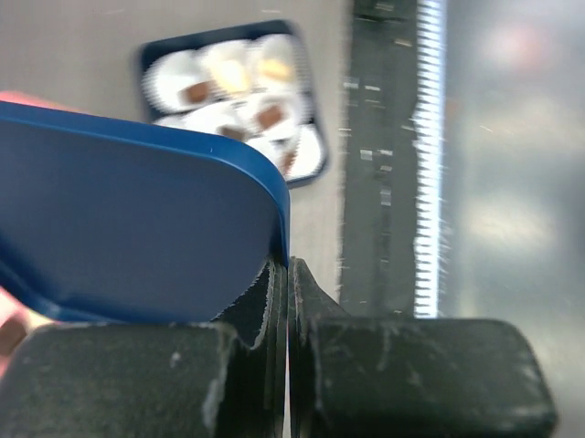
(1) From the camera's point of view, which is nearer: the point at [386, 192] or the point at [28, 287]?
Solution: The point at [28, 287].
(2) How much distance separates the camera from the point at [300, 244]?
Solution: About 0.446 m.
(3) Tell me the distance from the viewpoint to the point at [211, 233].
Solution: About 0.151 m.
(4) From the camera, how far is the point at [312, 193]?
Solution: About 0.451 m.
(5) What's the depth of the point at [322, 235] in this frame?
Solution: About 0.449 m.
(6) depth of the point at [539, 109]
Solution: About 0.487 m.
